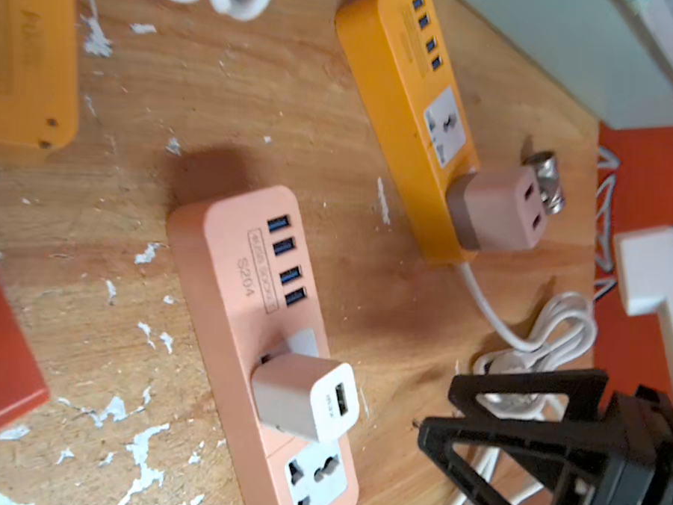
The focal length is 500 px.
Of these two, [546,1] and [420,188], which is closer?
[420,188]

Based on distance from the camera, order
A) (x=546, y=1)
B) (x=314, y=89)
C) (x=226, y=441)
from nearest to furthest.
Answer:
(x=226, y=441)
(x=314, y=89)
(x=546, y=1)

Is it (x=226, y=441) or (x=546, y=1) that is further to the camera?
(x=546, y=1)

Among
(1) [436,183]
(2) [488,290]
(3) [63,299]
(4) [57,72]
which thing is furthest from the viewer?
(2) [488,290]

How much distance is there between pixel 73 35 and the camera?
0.533 ft

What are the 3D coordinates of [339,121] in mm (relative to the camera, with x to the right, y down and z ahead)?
(1, -67, 291)

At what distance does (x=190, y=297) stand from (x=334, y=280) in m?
0.09

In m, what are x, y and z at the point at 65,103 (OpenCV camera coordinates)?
(-0.084, -0.042, 0.159)

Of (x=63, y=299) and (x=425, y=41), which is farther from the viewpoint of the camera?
(x=425, y=41)

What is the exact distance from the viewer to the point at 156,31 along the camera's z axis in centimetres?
21.4

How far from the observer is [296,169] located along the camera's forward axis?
26.8 cm

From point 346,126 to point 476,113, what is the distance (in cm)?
14.5

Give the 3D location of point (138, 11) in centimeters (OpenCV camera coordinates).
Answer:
(-7.9, -8.8, 20.8)

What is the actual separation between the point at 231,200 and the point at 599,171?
567 millimetres

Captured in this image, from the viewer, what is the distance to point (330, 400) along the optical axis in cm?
19.5

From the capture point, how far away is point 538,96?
0.47 metres

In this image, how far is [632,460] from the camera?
187mm

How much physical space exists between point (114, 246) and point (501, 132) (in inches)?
12.91

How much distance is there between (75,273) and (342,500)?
0.532 ft

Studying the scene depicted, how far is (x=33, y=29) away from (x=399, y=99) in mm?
186

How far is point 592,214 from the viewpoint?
578 millimetres

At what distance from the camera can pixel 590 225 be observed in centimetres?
57.5

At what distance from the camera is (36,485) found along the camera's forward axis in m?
0.17
